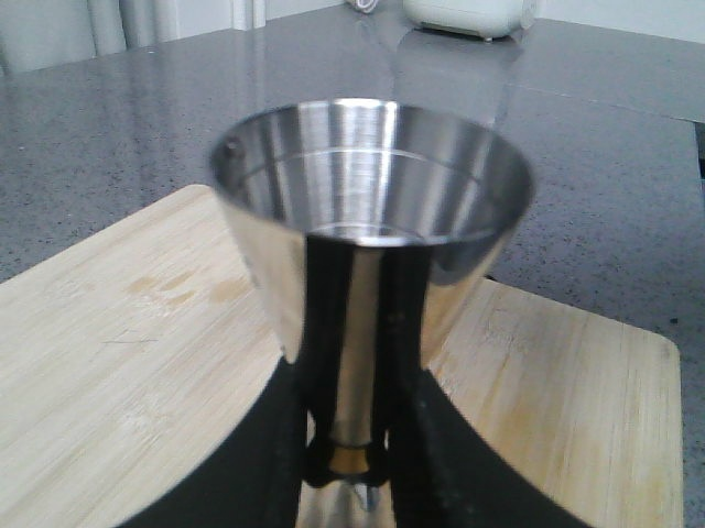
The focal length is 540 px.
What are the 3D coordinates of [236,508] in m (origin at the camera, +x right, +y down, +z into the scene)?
(-0.013, 0.031, 0.063)

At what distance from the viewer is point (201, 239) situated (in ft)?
0.947

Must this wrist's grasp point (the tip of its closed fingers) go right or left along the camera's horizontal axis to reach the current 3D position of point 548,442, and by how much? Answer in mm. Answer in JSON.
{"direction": "right", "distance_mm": 69}

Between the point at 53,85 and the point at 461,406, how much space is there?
0.509 metres

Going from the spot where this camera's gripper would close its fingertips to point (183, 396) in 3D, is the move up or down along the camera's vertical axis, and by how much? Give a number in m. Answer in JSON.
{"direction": "down", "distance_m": 0.024}

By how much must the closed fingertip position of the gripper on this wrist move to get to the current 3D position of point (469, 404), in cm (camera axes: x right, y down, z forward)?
(4.4, 2.8, 9.0)

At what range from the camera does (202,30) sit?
75.7cm

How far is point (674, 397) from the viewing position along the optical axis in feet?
0.712

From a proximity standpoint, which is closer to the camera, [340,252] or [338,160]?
[340,252]

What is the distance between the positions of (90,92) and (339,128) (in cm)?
49.5

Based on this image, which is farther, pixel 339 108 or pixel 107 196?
pixel 107 196

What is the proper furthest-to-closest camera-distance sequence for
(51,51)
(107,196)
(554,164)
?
(51,51)
(554,164)
(107,196)

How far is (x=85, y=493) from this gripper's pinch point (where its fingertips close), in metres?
0.104

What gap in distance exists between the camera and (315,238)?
65 millimetres

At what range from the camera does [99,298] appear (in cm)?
24.1

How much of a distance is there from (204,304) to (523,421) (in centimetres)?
14.2

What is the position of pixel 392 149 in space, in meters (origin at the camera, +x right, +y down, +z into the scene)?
(0.008, -0.019, 0.109)

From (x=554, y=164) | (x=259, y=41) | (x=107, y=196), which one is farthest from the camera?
(x=259, y=41)

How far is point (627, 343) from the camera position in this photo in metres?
0.242

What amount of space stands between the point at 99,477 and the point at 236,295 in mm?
98

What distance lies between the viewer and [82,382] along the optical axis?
202mm

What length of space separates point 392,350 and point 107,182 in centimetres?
34.6

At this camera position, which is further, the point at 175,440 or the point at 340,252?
the point at 175,440

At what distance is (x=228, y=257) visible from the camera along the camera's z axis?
27.6 cm

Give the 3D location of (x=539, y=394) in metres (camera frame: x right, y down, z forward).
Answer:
(0.072, 0.059, 0.213)

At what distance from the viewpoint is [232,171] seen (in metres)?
0.092

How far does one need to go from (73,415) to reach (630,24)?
3.723 ft
